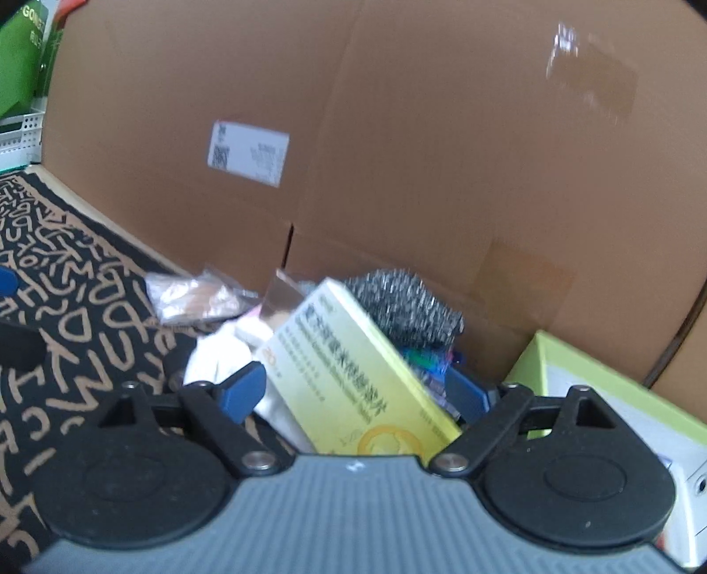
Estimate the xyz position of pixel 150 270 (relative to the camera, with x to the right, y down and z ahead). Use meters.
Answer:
(-0.203, -0.028, 0.275)

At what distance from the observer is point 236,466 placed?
5.7cm

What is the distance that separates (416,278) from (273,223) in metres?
0.121

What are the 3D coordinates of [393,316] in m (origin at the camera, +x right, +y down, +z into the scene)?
(0.021, 0.011, 0.199)

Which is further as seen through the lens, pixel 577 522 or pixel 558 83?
pixel 558 83

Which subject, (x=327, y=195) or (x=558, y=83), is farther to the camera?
(x=327, y=195)

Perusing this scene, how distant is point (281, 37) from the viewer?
19.3 centimetres

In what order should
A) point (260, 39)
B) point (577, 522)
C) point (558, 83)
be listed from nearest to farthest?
point (577, 522) < point (558, 83) < point (260, 39)

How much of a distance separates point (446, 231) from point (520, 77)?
0.117 metres

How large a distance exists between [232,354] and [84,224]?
0.307 meters

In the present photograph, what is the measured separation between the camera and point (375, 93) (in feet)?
0.624

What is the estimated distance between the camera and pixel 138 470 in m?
0.048

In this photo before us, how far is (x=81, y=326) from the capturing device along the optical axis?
0.183 metres

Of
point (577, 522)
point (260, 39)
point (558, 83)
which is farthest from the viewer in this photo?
point (260, 39)

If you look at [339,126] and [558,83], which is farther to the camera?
[339,126]

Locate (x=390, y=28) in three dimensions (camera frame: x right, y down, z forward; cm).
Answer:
(2.1, -18.2, 16.7)

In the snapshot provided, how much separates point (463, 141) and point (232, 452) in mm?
202

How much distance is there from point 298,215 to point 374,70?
121mm

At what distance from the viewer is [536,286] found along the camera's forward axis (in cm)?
19.9

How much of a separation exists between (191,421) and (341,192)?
0.188 m

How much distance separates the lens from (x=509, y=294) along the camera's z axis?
8.17 inches

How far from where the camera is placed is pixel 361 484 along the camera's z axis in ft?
0.180

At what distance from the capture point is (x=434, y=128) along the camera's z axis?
0.615ft
